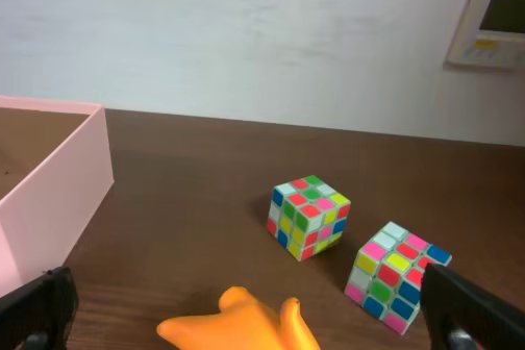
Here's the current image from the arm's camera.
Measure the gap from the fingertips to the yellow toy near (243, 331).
12.3 cm
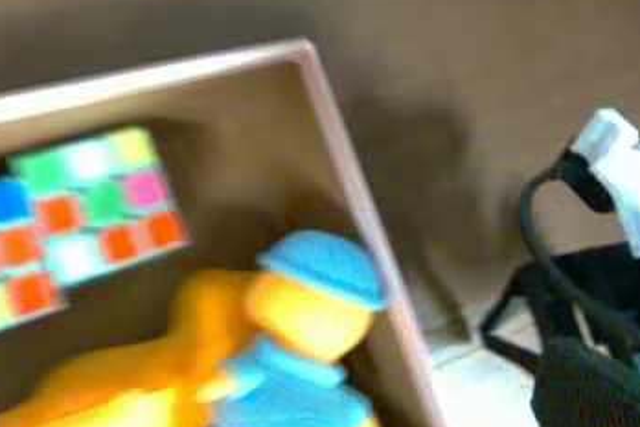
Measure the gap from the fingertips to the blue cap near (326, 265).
14.4 cm
